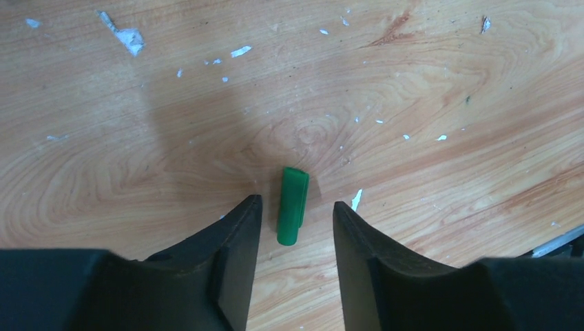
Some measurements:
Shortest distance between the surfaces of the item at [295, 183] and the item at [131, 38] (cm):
7.8
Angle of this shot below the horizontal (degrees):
62
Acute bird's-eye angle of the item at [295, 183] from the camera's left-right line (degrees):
84
